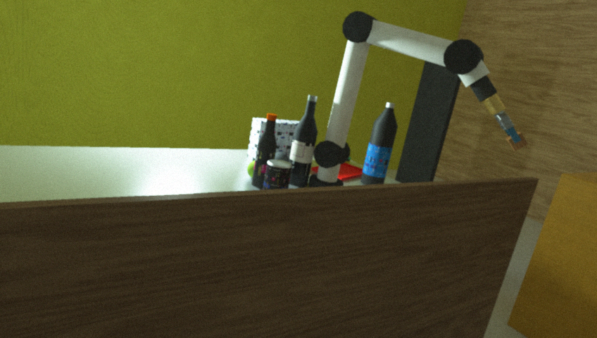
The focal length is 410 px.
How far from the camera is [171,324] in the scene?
661mm

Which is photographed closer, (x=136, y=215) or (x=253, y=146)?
(x=136, y=215)

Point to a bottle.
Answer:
(380, 147)

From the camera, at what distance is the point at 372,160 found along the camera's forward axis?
4.971 feet

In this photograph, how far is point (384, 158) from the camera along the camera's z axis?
1.508 meters

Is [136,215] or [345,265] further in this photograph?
[345,265]

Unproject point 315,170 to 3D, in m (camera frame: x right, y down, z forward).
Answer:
(0.067, 0.004, 1.593)

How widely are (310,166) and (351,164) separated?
48.2cm

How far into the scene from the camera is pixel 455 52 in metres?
1.081

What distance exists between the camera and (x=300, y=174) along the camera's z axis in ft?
4.489

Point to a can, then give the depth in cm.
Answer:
(277, 174), 117.4 cm

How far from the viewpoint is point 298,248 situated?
2.520 ft

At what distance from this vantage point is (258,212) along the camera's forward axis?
68.7 centimetres

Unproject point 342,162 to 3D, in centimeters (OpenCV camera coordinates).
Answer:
(14.7, -2.2, 138.0)

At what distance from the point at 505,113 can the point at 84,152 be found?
4.097 ft

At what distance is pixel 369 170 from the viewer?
1.529 meters

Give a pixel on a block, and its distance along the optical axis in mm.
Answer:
[518, 144], 1086 mm

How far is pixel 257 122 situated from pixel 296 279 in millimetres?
867

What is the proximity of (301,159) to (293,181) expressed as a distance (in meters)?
0.081

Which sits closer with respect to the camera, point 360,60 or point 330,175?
point 360,60
